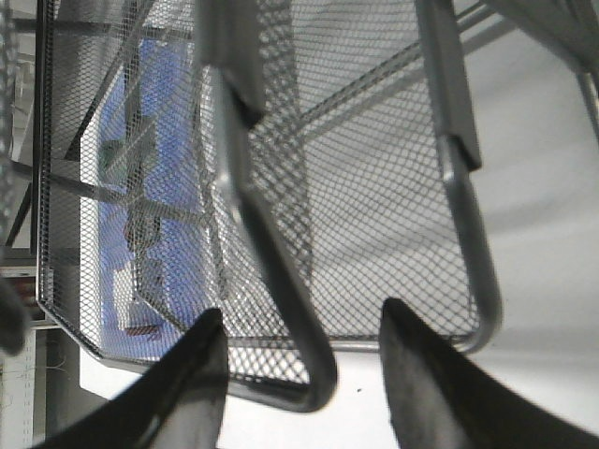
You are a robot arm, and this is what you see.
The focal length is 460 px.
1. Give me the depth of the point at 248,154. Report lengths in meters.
0.074 meters
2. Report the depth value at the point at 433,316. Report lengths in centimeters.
20.1 centimeters
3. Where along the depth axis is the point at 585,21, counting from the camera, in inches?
5.5 inches
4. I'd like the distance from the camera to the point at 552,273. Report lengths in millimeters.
163 millimeters
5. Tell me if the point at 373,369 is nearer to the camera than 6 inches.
yes
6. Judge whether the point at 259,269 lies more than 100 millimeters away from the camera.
no
